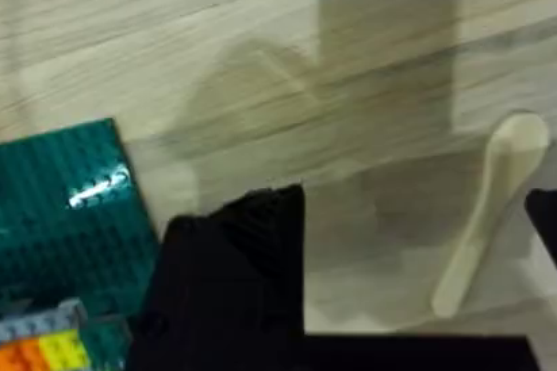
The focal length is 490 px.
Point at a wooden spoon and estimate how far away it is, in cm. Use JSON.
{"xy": [488, 210], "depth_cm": 23.5}
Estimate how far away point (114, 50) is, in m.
0.22
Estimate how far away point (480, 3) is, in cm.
20.6
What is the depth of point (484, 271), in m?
0.25
